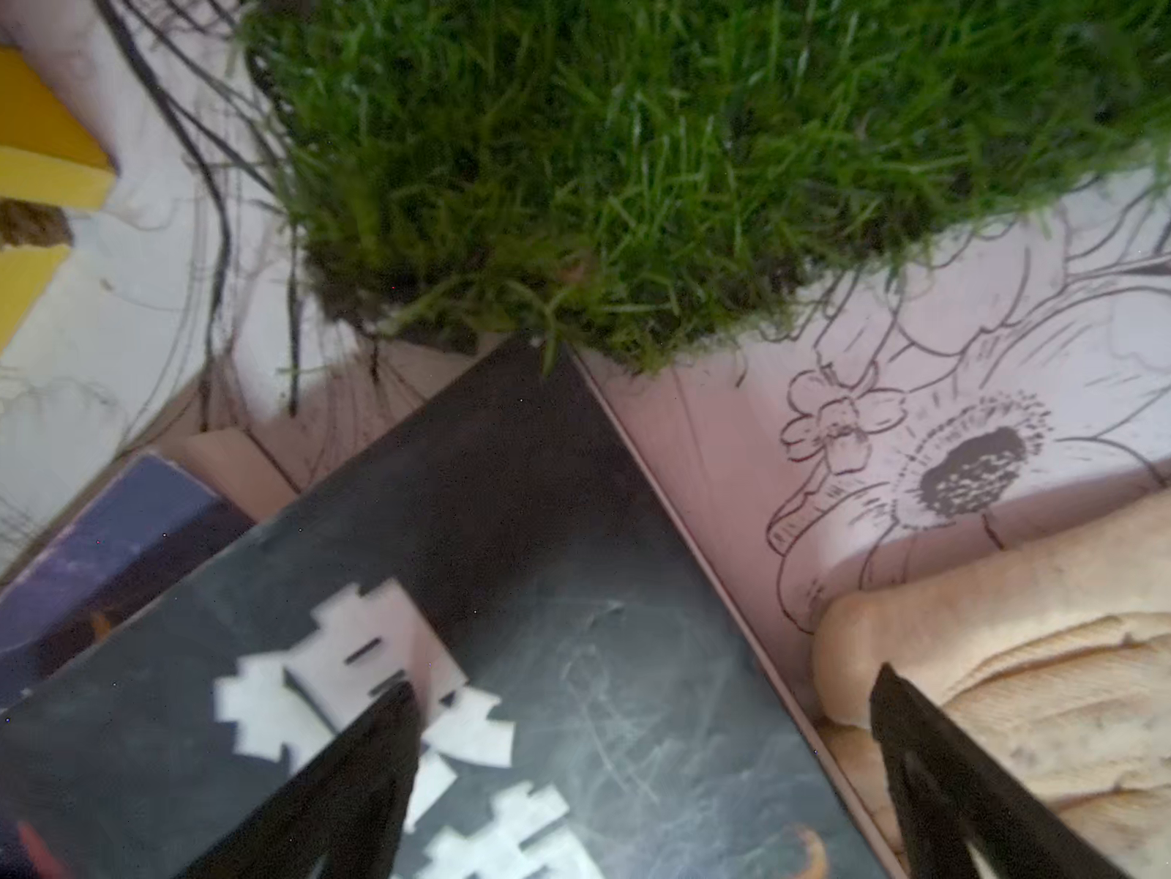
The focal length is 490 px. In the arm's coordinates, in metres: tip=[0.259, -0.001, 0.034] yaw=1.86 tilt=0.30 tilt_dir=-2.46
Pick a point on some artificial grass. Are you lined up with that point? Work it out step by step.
Artificial grass: at (590, 172)
Where the gripper would land: (654, 700)
Error right in the picture: about -0.014 m
Error up in the picture: about 0.095 m
Picture right, in the arm's axes = (cos(yaw), sin(yaw)) = (cos(1.86), sin(1.86)) = (-0.285, 0.958)
Picture up, in the arm's axes = (-sin(yaw), cos(yaw)) = (-0.958, -0.285)
Move = error right * picture right + error up * picture up = -0.014 * (-0.285, 0.958) + 0.095 * (-0.958, -0.285) = (-0.087, -0.040) m
Goal = tip + move = (0.259, -0.001) + (-0.087, -0.040) = (0.172, -0.041) m
Length of the move = sqrt((-0.087)^2 + (-0.040)^2) = 0.096 m
Lined up (within 0.02 m)? 0.096 >= 0.02, so no
